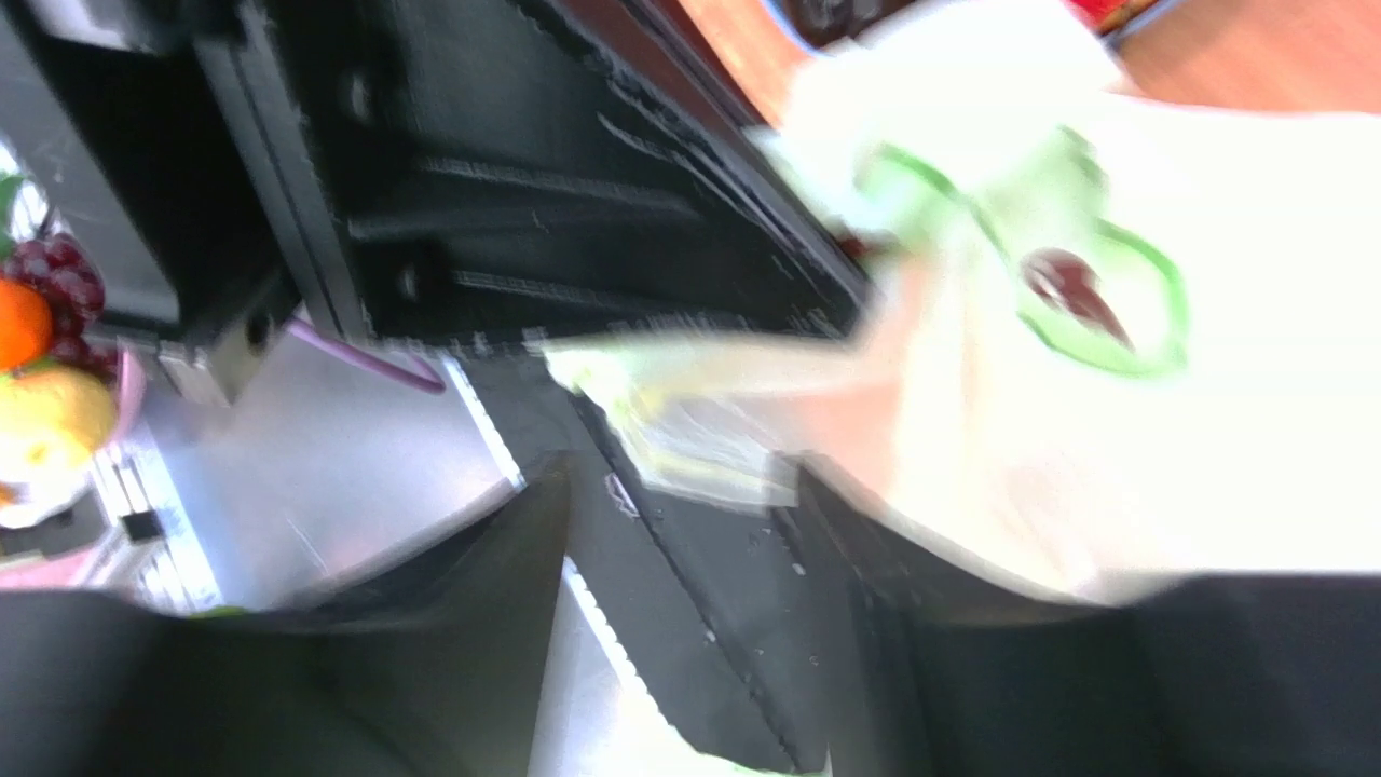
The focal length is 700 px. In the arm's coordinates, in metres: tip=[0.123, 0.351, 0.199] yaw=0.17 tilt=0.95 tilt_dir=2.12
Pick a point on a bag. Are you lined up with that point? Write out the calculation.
Bag: at (1135, 437)
Where the gripper would land, going straight down: (873, 415)
Error right in the picture ≈ 0.098 m
Error up in the picture ≈ -0.006 m
Picture right, in the arm's axes = (cos(yaw), sin(yaw)) = (cos(0.17), sin(0.17)) = (0.986, 0.169)
Picture up, in the arm's axes = (-sin(yaw), cos(yaw)) = (-0.169, 0.986)
Move = error right × picture right + error up × picture up = 0.098 × (0.986, 0.169) + (-0.006) × (-0.169, 0.986) = (0.098, 0.011) m
Target = tip + move = (0.123, 0.351) + (0.098, 0.011) = (0.221, 0.362) m
Distance to move = √(0.098² + 0.011²) = 0.099 m
Lined up (within 0.02 m)? 0.099 ≥ 0.02, so no
